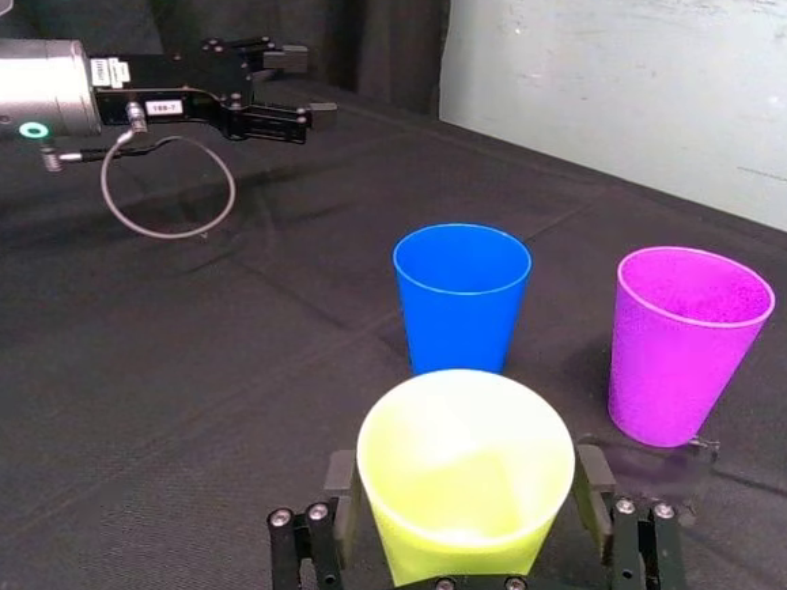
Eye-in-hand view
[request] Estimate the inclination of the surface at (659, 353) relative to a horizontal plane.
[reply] 83 degrees
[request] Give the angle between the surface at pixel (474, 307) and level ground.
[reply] 83 degrees
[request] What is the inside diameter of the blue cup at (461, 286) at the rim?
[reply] 6.3 cm
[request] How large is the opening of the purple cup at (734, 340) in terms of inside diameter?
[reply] 6.0 cm
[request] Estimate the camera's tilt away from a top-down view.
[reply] 55 degrees
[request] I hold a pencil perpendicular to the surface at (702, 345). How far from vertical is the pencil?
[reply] 83 degrees
